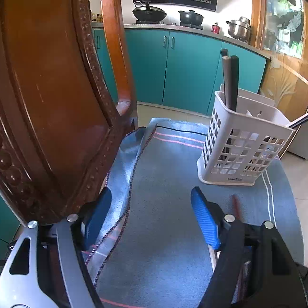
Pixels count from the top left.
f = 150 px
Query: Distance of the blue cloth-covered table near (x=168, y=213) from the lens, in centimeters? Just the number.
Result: 21.4
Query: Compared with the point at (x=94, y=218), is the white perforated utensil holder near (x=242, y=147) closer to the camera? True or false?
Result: False.
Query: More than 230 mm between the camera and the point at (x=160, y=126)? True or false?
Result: True.
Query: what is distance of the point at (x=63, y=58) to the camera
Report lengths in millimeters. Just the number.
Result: 97
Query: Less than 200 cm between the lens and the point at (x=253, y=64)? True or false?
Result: True.
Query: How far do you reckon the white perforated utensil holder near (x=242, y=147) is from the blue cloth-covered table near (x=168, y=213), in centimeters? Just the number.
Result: 15.3
